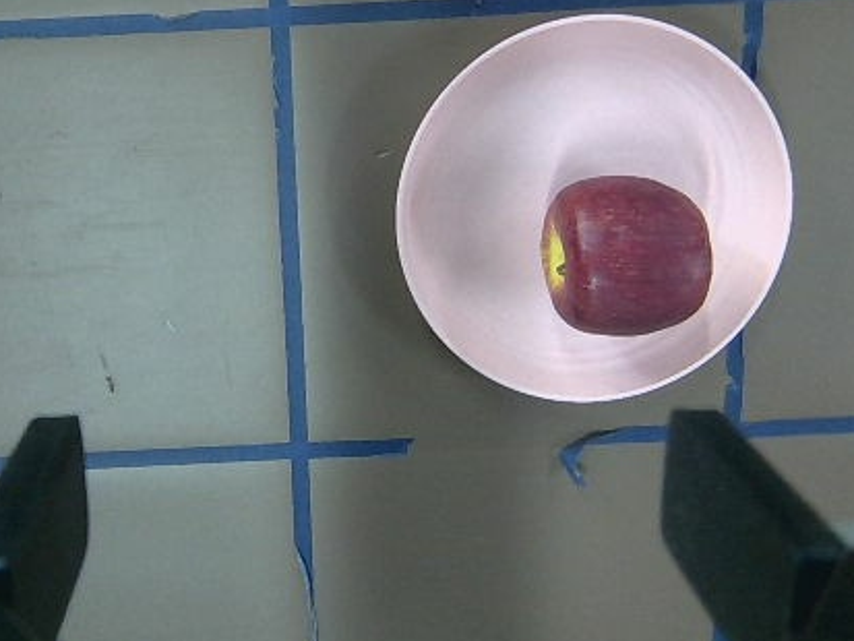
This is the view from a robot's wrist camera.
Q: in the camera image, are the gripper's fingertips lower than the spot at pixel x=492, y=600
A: No.
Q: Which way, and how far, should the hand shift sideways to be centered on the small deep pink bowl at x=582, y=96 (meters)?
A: Probably 0.123 m to the right.
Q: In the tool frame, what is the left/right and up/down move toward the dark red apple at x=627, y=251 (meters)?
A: The gripper should go 0.128 m to the right and 0.038 m down.
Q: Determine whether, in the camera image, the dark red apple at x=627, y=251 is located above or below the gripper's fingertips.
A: The dark red apple at x=627, y=251 appears above the gripper's fingertips in the camera image.
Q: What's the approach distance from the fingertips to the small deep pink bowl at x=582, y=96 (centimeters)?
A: It's 34.7 cm.
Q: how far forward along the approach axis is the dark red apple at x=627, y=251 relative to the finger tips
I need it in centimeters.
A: Around 27.4 cm to go.
